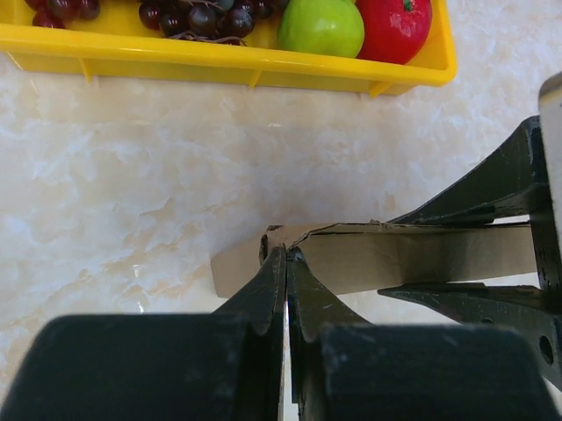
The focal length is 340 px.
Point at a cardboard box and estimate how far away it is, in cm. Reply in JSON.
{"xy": [354, 258], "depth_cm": 16.6}
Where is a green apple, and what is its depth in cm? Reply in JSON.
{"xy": [317, 26], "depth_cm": 26.7}
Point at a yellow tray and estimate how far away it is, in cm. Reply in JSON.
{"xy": [111, 46], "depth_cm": 21.0}
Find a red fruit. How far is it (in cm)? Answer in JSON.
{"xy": [397, 24], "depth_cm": 29.1}
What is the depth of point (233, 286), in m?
0.245
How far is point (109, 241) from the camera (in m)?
0.252
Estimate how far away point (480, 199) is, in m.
0.132
